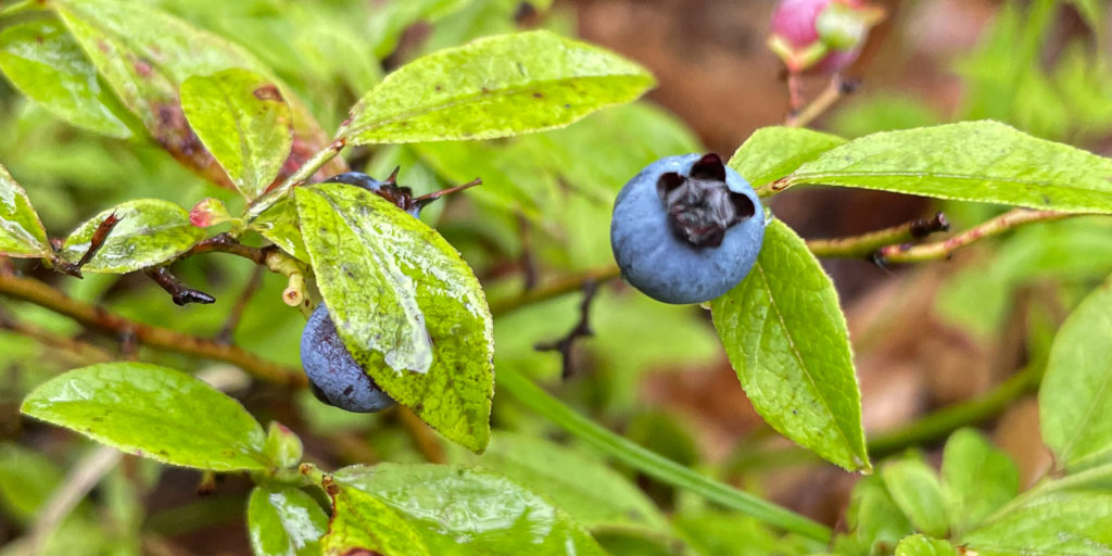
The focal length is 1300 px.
1. How wide does the hand have to open to take the green leaf at (495,91)?
0.6 centimeters
2. Work out how long the green leaf at (495,91) is.
1.9 centimeters
